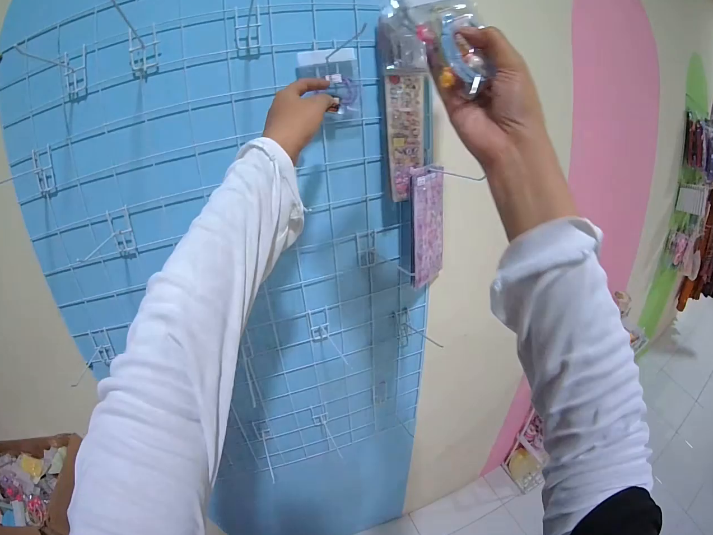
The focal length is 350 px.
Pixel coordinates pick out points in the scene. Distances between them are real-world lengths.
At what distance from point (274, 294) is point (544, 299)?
412 millimetres

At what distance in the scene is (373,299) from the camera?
61.5cm

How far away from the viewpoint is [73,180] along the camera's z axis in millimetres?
337

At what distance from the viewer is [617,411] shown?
17.5cm

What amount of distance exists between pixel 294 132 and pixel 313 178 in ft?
0.582

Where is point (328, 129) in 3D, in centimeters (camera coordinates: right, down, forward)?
(-3.8, -19.3, 45.5)

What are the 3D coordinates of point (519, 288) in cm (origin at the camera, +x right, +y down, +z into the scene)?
(11.5, 1.5, 22.4)

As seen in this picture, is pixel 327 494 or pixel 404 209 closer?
pixel 404 209

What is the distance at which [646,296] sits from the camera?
4.161 ft

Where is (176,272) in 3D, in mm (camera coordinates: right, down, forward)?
(-122, 3, 212)

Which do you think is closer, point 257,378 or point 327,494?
point 257,378

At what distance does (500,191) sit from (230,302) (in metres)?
0.205

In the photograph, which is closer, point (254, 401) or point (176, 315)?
point (176, 315)

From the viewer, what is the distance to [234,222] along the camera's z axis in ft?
0.805

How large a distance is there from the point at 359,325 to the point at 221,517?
2.338 feet

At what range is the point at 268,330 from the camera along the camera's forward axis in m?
0.555

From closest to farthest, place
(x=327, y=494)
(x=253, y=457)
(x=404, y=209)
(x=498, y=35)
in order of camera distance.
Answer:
(x=498, y=35), (x=404, y=209), (x=253, y=457), (x=327, y=494)

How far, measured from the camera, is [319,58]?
0.390 metres

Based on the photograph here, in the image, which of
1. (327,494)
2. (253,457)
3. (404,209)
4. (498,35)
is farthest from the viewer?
(327,494)

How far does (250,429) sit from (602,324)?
65.7cm

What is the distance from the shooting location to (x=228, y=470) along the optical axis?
0.654 m

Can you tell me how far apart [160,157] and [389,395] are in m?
0.657

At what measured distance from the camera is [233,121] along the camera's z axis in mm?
409
